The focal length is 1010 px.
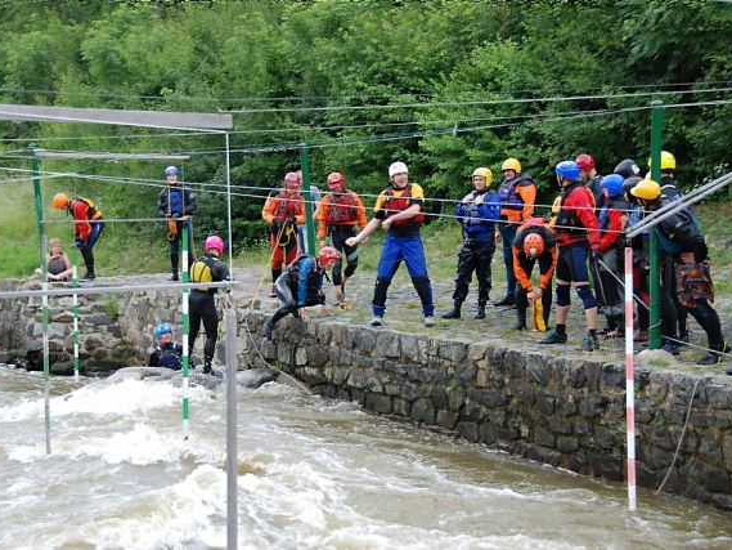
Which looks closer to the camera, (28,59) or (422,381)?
(422,381)

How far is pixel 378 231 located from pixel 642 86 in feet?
21.2

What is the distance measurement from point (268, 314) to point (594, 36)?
26.5 ft

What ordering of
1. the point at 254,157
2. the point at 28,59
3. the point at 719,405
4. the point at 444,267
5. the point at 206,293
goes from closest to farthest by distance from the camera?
the point at 719,405
the point at 206,293
the point at 444,267
the point at 254,157
the point at 28,59

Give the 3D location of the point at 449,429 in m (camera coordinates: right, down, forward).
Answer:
(0.87, 1.60, 10.50)

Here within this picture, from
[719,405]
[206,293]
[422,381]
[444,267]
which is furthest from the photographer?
[444,267]

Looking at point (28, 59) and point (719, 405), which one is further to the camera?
point (28, 59)

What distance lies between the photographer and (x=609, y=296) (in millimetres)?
10087

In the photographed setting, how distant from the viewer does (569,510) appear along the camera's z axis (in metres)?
7.96

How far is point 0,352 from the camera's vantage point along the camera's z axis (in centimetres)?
1813

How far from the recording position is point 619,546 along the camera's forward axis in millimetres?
7178

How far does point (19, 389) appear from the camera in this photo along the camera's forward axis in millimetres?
14932

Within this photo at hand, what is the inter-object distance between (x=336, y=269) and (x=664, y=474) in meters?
5.84

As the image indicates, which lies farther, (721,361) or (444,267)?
(444,267)

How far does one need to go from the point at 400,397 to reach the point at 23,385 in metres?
6.95

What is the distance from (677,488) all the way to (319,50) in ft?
56.3

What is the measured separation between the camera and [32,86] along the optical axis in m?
35.9

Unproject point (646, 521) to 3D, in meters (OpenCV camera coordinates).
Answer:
(2.11, 1.85, 7.61)

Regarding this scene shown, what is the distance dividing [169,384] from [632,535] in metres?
7.05

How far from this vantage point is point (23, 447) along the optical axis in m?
10.2

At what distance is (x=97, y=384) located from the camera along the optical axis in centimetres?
1332

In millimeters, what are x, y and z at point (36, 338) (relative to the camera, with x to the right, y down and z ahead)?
(-5768, 1104, 17806)

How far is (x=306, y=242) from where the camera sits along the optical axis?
45.3ft
